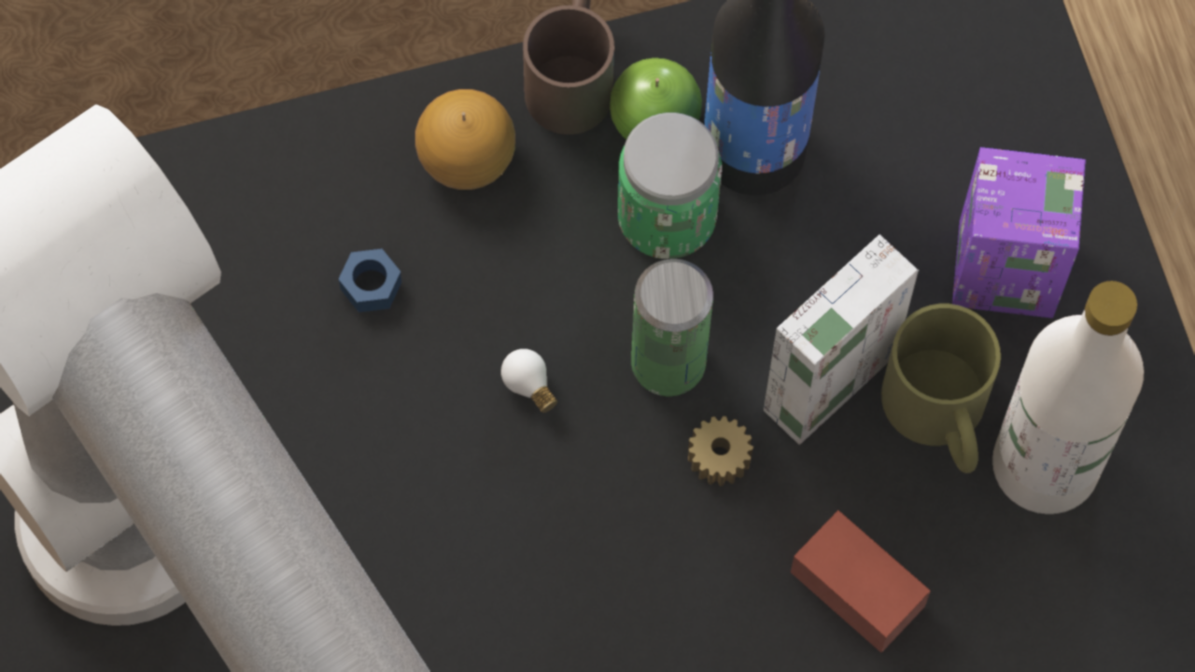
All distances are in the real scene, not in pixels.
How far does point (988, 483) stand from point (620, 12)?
99.8 centimetres

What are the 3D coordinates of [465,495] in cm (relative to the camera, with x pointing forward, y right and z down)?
(228.1, -9.3, 11.2)

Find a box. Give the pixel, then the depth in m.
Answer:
(1019, 232), 2.217 m

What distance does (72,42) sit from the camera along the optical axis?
2909 mm

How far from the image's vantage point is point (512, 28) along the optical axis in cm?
312.4

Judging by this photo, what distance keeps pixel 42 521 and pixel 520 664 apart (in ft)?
1.20

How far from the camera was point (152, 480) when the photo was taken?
158.9cm

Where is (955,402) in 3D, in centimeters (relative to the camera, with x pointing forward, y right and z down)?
(221.8, 24.5, 4.6)

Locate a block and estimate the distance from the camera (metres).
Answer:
[860, 581], 2.220 metres

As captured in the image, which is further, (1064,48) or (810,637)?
(1064,48)

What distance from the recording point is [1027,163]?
2.24 m

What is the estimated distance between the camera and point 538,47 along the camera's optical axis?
7.761 feet

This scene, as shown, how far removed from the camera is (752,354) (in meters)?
2.32

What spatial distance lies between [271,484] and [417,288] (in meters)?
0.75

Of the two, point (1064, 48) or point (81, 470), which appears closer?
point (81, 470)

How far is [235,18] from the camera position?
295.2cm

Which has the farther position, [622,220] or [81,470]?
[622,220]

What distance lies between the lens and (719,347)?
2323 mm

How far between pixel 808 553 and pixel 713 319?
201mm
